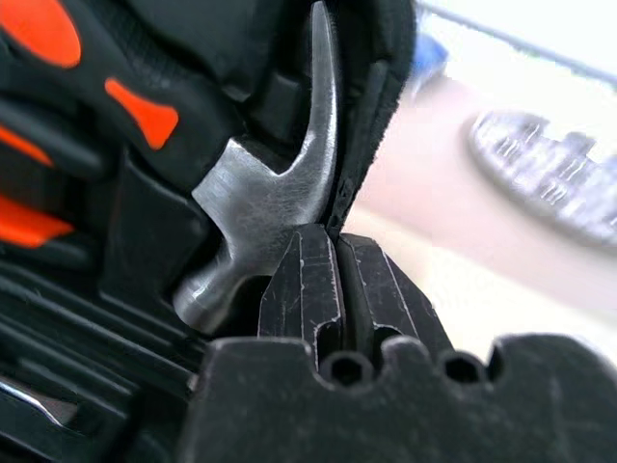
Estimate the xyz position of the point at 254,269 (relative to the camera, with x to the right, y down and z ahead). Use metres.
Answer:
(-0.017, 0.013, 0.128)

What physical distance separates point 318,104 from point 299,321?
0.198 feet

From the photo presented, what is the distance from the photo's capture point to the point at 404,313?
0.07 m

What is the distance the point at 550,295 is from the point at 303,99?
8.83 inches

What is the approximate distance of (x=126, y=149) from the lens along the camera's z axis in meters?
0.12

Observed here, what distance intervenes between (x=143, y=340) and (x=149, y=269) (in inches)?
1.26

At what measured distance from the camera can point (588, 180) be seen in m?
0.35

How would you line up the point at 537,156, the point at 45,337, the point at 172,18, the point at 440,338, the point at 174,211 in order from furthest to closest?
the point at 537,156, the point at 45,337, the point at 174,211, the point at 172,18, the point at 440,338

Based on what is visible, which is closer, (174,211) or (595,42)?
(174,211)

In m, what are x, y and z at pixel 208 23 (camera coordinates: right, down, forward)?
(-0.026, -0.056, 0.102)

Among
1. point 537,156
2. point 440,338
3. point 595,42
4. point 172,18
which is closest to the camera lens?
point 440,338

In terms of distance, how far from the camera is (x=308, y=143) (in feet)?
0.34

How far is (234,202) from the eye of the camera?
0.12m

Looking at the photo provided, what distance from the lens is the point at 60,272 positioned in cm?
15.6

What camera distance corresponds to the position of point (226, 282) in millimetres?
135

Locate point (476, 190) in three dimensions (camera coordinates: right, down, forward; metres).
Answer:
(0.140, -0.032, 0.313)

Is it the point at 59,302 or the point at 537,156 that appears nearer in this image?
the point at 59,302

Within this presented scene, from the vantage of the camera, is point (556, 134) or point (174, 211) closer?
point (174, 211)

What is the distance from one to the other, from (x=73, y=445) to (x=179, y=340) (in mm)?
48

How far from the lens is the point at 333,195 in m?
0.11

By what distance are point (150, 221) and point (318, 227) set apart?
6.4 centimetres

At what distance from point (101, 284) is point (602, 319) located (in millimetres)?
286

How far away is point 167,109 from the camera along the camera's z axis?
111mm
